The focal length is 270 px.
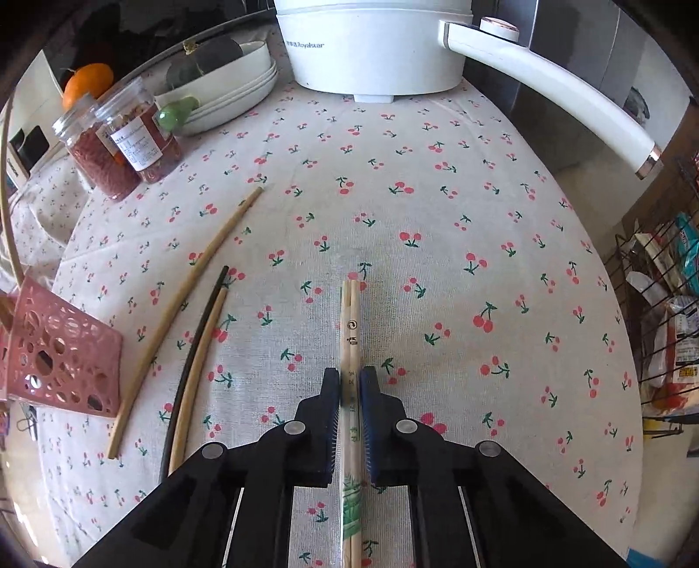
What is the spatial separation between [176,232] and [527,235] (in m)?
0.268

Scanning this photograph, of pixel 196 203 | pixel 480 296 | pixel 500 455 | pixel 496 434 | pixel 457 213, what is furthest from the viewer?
pixel 196 203

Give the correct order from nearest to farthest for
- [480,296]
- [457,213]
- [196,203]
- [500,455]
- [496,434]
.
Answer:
[500,455], [496,434], [480,296], [457,213], [196,203]

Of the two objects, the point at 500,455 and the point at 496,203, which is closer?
the point at 500,455

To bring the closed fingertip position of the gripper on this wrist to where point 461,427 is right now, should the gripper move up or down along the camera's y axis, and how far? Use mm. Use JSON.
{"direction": "down", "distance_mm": 23}

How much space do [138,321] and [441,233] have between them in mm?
223

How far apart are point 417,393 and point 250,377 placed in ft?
0.289

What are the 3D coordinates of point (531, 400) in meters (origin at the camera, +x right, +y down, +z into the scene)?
(0.097, 0.050, 0.116)

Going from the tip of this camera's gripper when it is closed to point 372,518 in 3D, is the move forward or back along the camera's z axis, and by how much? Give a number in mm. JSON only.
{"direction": "back", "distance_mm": 27}

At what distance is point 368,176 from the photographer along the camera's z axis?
0.183 meters

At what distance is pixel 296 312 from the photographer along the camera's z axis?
147 mm

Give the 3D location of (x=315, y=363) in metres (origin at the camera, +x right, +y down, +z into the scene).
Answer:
(-0.019, 0.029, 0.136)

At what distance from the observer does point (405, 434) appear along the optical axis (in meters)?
0.073

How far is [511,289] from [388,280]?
7.6 cm

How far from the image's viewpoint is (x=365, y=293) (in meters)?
0.148

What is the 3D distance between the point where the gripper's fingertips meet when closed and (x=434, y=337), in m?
0.047

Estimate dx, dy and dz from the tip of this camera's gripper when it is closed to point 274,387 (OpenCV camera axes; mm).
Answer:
(-41, 5, 3)

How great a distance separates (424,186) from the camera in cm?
17.6

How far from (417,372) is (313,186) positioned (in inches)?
5.74

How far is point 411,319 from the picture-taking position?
0.141 meters

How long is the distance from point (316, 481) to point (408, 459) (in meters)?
0.026

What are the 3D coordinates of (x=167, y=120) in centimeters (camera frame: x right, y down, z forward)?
(-17.3, -17.5, 16.1)

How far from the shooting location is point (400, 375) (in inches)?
5.11

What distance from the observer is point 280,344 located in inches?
5.55

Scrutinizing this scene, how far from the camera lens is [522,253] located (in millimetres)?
150

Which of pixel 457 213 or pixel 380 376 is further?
pixel 457 213

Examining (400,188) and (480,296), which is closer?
(480,296)
